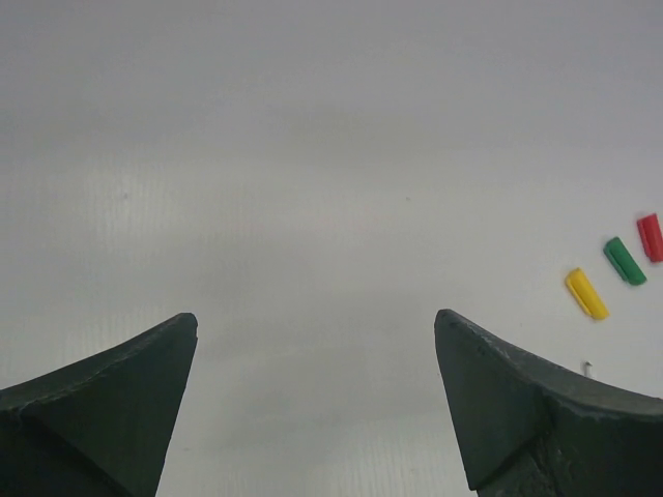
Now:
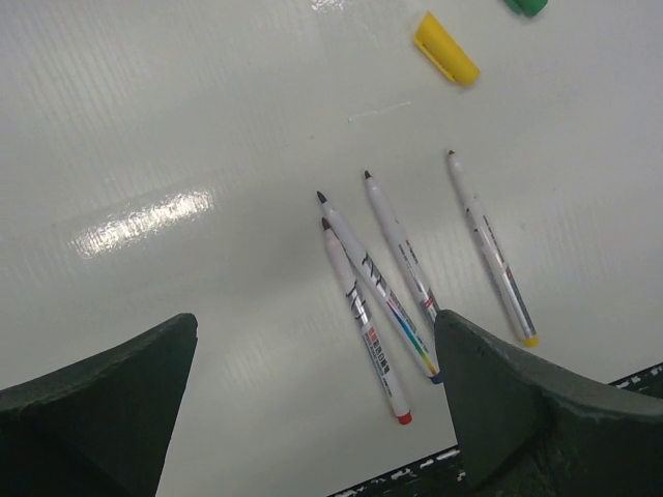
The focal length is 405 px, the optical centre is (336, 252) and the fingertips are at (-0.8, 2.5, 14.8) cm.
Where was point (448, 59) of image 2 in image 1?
[588, 300]
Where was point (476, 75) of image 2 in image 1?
[606, 315]
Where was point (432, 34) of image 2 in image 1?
[581, 283]
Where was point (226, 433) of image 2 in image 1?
out of view
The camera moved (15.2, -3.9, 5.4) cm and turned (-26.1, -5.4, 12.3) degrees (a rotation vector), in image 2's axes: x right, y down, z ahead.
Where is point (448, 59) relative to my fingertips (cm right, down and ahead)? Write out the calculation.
In image 1: (588, 300)
Lens distortion: small
Without the rotation = (588, 300) rotated by (26.1, 5.4, -12.3) degrees = (654, 37)
Disparity in x = 654 - 448 = 206 px
Pixels from centre = 654 - 336 = 318 px
Depth = (focal length · move right - pixels from centre · move ahead) / disparity = (405 · 15.2 - 318 · 5.4) / 206 = (6156 - 1717.2) / 206 = 4438.8 / 206 = 21.5 cm
Right of the camera = (x - centre x) · depth / focal length = (448 - 336) · 21.5 / 405 = 5.9 cm
Down from the camera = (y - centre y) · depth / focal length = (59 - 252) · 21.5 / 405 = -10.2 cm
Offset = (right, down, depth) - fingertips = (5.9, -10.2, 21.5) - (-0.8, 2.5, 14.8) = (6.7, -12.7, 6.7) cm
Between the fingers? no
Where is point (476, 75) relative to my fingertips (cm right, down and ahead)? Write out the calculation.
In image 1: (606, 315)
Lens distortion: small
Without the rotation = (606, 315) rotated by (26.1, 5.4, -12.3) degrees = (675, 50)
Disparity in x = 675 - 476 = 199 px
Pixels from centre = 675 - 336 = 339 px
Depth = (focal length · move right - pixels from centre · move ahead) / disparity = (405 · 15.2 - 339 · 5.4) / 199 = (6156 - 1830.6) / 199 = 4325.4 / 199 = 21.7 cm
Right of the camera = (x - centre x) · depth / focal length = (476 - 336) · 21.7 / 405 = 7.5 cm
Down from the camera = (y - centre y) · depth / focal length = (75 - 252) · 21.7 / 405 = -9.5 cm
Offset = (right, down, depth) - fingertips = (7.5, -9.5, 21.7) - (-0.8, 2.5, 14.8) = (8.3, -12.0, 6.9) cm
Between the fingers? no
